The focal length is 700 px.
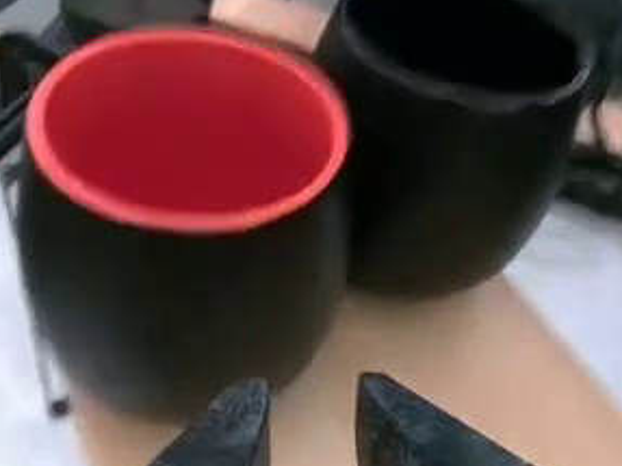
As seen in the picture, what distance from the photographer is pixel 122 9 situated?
1.763 ft

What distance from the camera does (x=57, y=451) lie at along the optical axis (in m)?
0.379

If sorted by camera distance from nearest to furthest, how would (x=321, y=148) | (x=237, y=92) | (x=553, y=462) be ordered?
(x=321, y=148)
(x=237, y=92)
(x=553, y=462)

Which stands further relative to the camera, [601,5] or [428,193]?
[601,5]

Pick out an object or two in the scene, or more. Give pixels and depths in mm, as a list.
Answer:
- black mug (449, 120): 222 mm
- red-and-dark mug (178, 217): 165 mm

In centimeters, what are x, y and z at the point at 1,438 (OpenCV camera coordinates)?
(-17.7, 11.7, 37.8)

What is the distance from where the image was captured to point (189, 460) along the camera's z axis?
72 mm

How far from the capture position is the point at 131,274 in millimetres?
169

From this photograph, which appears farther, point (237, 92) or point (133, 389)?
point (237, 92)

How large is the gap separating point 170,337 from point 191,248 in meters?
0.031

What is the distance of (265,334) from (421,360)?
0.105 metres

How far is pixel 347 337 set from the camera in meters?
0.280

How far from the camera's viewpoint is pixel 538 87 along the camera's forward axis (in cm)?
27.0

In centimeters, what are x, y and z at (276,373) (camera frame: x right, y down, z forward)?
(-1.1, 4.3, 21.0)

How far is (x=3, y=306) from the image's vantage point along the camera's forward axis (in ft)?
1.447

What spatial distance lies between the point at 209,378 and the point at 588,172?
1.671ft

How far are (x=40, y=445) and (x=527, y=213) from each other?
29.1 centimetres

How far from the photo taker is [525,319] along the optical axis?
0.305m
